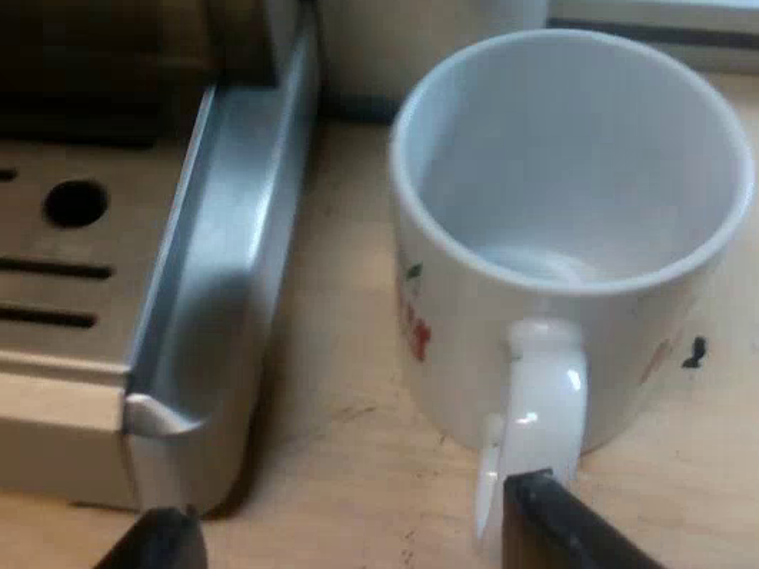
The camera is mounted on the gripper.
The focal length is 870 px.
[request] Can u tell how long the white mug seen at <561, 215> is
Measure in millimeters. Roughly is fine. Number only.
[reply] 119
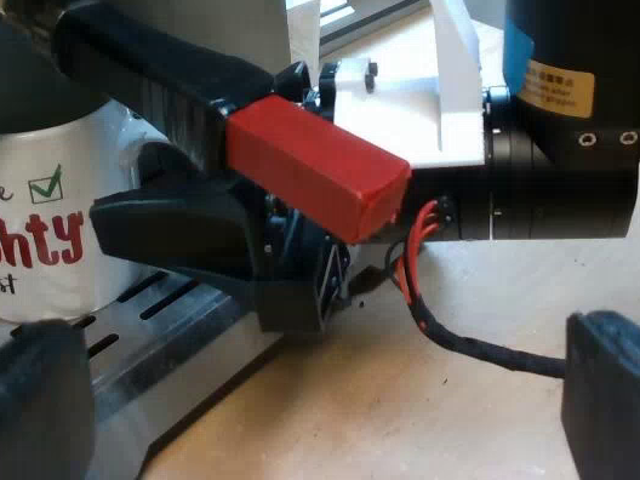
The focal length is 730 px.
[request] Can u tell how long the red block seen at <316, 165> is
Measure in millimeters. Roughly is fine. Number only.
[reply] 49
